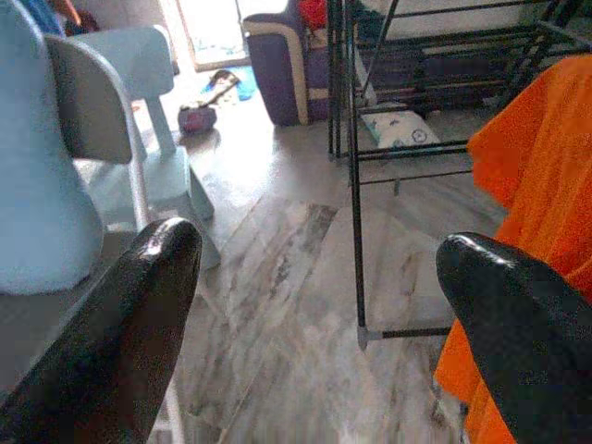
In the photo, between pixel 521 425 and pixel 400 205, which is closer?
pixel 521 425

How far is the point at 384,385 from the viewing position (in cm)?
77.8

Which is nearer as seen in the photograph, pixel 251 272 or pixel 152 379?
pixel 152 379

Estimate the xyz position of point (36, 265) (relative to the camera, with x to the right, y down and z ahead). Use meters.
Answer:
(-0.372, 0.063, 0.533)

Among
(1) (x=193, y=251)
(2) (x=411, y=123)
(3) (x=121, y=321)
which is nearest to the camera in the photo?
(3) (x=121, y=321)

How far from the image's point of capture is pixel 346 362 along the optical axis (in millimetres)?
822

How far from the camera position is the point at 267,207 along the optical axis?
1243 mm

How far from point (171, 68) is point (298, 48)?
1.803 ft

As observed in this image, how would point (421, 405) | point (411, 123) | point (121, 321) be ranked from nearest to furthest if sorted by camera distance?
point (121, 321)
point (421, 405)
point (411, 123)

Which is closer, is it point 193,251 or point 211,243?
point 193,251

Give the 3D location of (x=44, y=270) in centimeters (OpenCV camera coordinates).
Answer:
(-36.3, 7.0, 53.7)

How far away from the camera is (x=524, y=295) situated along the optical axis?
70 millimetres

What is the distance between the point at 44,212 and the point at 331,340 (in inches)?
24.33

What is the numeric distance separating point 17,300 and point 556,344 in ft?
2.247

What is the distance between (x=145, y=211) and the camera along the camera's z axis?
571 millimetres

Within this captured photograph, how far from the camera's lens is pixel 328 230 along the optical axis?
1129 millimetres

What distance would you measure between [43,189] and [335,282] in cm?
68.0

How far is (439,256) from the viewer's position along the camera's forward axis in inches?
4.16

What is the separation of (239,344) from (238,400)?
13.1 cm

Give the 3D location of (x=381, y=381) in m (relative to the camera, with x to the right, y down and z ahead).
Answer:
(0.172, 0.333, 0.784)

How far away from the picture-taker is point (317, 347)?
856mm

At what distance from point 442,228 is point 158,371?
1083mm

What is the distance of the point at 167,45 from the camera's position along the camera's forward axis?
100.0 centimetres
